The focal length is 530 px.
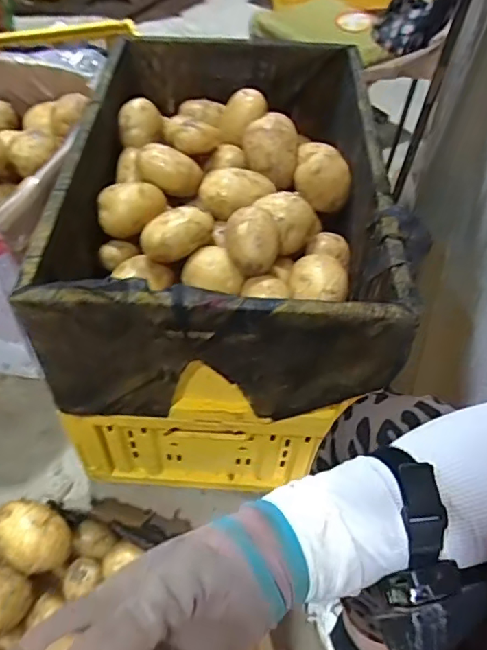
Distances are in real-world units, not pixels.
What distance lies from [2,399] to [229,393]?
19.34 inches

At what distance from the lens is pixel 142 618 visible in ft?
0.770

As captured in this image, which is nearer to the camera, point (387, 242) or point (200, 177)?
point (387, 242)

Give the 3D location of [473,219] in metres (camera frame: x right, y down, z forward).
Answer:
(0.236, -0.108, 0.568)

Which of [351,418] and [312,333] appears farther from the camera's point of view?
[312,333]

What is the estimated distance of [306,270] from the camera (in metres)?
0.653

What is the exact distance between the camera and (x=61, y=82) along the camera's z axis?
1.000 m

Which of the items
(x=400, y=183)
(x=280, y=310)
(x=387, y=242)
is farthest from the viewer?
(x=400, y=183)

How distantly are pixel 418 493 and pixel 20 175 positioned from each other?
2.748 feet

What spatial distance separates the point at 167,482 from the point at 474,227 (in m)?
0.571

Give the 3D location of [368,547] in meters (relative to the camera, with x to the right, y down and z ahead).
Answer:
(0.072, 0.129, 0.308)

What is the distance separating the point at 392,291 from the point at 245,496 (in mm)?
471

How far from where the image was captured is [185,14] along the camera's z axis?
2.107 metres

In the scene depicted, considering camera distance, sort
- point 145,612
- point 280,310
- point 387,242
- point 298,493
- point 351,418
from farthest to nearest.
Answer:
point 387,242
point 280,310
point 351,418
point 298,493
point 145,612

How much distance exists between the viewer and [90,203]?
2.284 feet

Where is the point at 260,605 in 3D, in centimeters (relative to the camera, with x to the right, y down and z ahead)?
(0.9, 15.1, 27.9)

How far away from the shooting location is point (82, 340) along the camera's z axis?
560 millimetres

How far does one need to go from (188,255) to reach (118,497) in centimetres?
42.0

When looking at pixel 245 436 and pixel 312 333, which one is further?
pixel 245 436

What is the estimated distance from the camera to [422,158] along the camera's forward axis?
718 millimetres

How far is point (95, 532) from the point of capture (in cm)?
67.0

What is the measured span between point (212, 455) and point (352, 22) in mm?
1206

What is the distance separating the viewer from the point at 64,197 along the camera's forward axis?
1.978 feet
